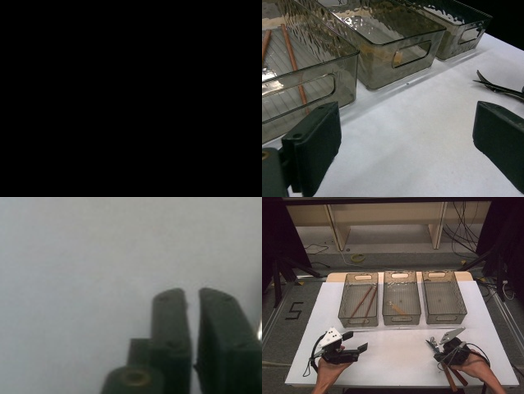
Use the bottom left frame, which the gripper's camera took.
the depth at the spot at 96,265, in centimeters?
14.6 cm
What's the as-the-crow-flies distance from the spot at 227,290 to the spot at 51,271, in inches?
2.8 in
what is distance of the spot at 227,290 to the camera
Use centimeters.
13.4 cm
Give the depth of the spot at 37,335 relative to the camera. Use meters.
0.144 m
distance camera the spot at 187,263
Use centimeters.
13.9 cm
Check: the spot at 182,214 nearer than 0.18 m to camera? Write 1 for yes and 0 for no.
1
